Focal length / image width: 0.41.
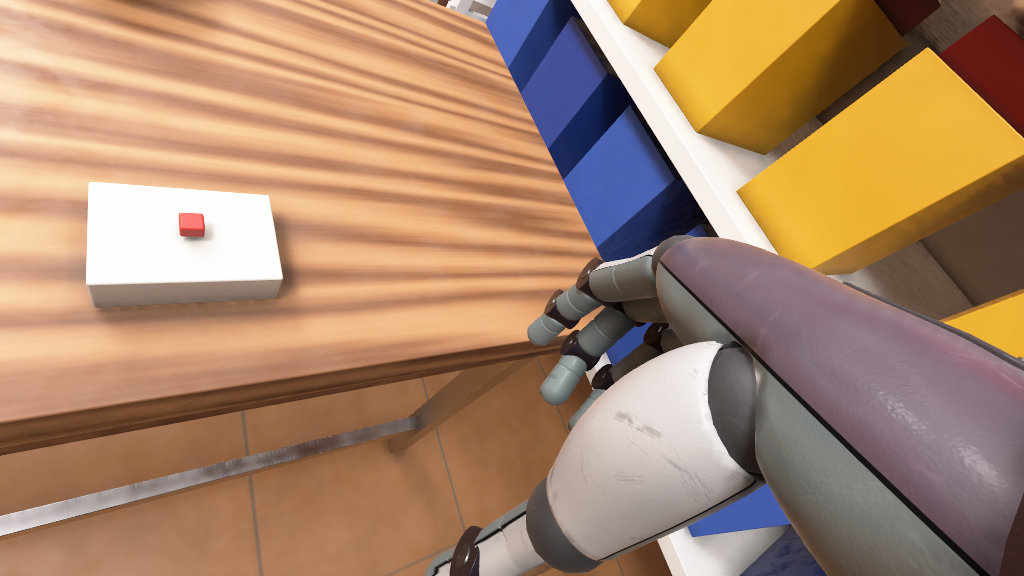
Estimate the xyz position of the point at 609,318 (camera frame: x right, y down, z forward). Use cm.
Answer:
(4.3, 1.3, 19.3)

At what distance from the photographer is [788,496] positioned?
6.2 cm

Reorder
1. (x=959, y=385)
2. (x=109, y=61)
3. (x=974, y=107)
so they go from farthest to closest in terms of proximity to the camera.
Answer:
(x=974, y=107)
(x=109, y=61)
(x=959, y=385)

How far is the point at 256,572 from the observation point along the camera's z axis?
93.5 centimetres

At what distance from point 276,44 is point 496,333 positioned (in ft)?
1.51

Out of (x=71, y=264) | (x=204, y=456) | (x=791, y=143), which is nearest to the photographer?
(x=71, y=264)

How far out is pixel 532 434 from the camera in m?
1.47

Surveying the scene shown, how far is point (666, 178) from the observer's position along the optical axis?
84.8 cm

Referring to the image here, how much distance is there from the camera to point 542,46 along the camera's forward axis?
1192 mm

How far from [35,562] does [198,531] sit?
0.24 meters

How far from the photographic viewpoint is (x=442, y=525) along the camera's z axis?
117.8 cm

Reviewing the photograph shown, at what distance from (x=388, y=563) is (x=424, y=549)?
3.75 inches

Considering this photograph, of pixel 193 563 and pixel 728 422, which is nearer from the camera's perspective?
pixel 728 422

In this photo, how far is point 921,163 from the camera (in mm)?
584

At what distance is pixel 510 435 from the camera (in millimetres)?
1427

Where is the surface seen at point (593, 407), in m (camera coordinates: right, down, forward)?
(0.018, 0.026, 0.096)

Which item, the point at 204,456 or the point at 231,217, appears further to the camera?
the point at 204,456

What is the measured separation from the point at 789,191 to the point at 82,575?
142.0cm

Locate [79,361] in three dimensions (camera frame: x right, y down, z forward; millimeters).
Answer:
(-295, 50, 299)

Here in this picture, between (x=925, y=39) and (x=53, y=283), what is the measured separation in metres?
2.27

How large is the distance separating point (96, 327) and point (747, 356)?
413 mm

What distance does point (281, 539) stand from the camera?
985 millimetres
